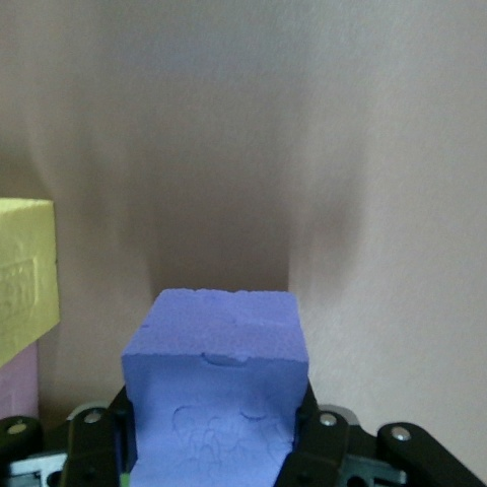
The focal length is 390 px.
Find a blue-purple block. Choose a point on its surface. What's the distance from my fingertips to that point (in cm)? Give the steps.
Where the fingertips would meet: at (222, 396), depth ≈ 16.4 cm
Blue-purple block: at (215, 362), depth ≈ 12.0 cm
Forward = object depth − fingertip depth = 12.0 − 16.4 = -4.4 cm
Right of the fingertips ≈ 0.1 cm
Down from the fingertips ≈ -2.7 cm
Total distance = √(forward² + right² + down²) = √((-4.4)² + 0.1² + (-2.7)²) = 5.2 cm
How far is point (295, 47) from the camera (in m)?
0.16
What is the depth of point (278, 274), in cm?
18.7
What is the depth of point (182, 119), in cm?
17.4
